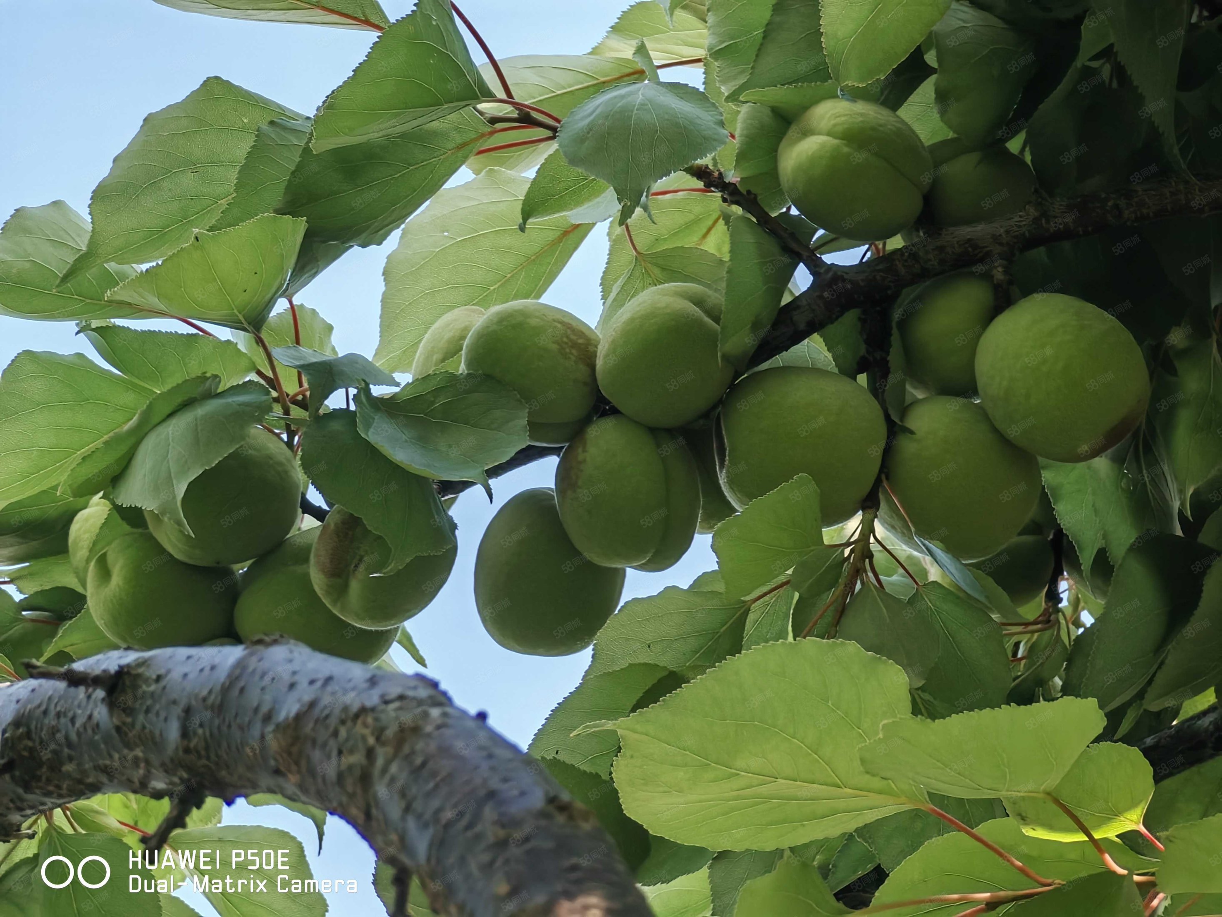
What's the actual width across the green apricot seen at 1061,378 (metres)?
Approximately 0.040m
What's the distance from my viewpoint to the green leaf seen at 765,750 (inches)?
Approximately 14.6in
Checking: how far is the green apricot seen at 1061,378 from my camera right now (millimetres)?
Approximately 423mm
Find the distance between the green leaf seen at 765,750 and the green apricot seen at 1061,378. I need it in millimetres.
Approximately 125mm
